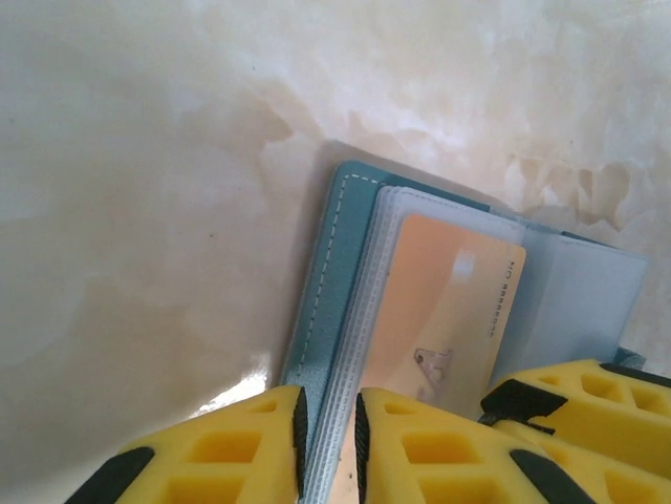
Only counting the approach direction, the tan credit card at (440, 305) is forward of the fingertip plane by 3 centimetres.
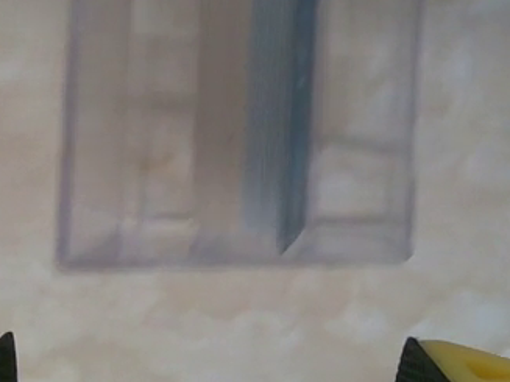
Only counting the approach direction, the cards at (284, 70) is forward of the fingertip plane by 14 centimetres.
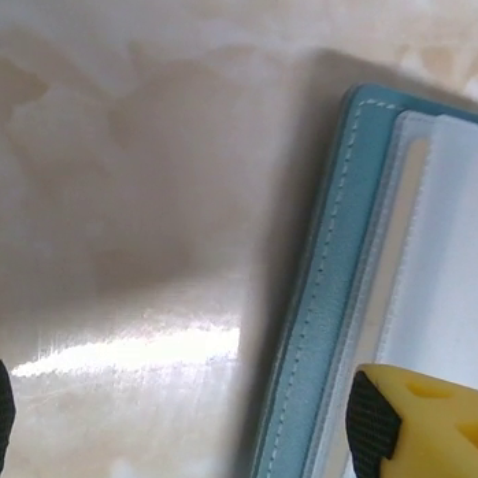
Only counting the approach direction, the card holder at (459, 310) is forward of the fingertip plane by 4 centimetres.
